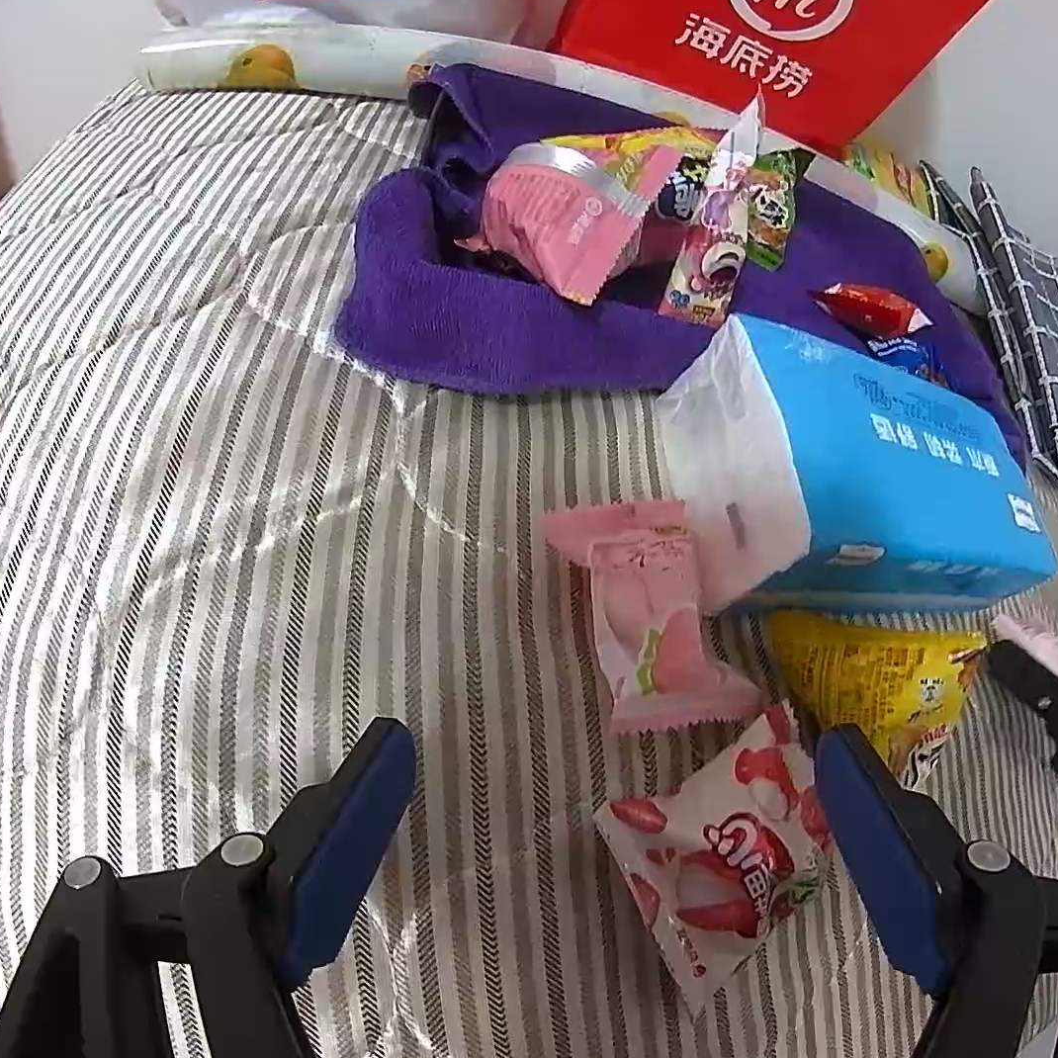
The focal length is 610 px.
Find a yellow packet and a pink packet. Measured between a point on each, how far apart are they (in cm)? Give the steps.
Yellow packet: at (902, 687), depth ≈ 15.6 cm
Pink packet: at (655, 664), depth ≈ 14.9 cm
Gap in the image plane ≈ 7.2 cm
Depth gap = 15.6 − 14.9 = 0.7 cm
Total distance = √(gap in the image plane² + depth gap²) = √(7.2² + 0.7²) = 7.2 cm
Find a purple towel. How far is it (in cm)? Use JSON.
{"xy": [424, 312], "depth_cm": 16.8}
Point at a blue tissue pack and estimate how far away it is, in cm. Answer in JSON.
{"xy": [837, 482], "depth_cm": 15.8}
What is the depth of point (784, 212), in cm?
28.9
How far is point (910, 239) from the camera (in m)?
0.365
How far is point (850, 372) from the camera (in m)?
0.185
